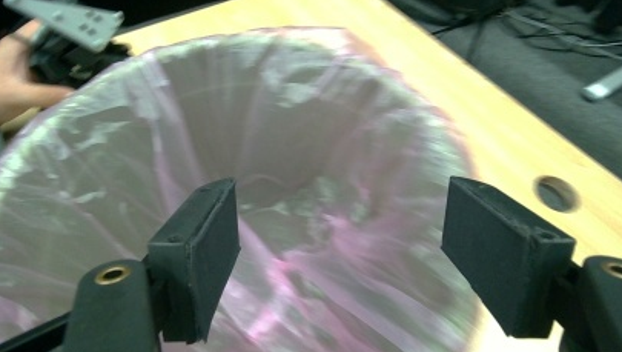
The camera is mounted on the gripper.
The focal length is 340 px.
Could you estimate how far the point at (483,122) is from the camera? The point at (483,122) sits about 44.5 centimetres away.
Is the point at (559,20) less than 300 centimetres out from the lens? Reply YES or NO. YES
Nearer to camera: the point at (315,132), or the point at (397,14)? The point at (315,132) is closer to the camera.
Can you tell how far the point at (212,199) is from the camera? 8.5 centimetres or so.
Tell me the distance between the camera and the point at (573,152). It's roughly 42.4 centimetres from the lens.
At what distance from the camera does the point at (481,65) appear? 149.2 centimetres.
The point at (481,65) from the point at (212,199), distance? It's about 169.2 centimetres.
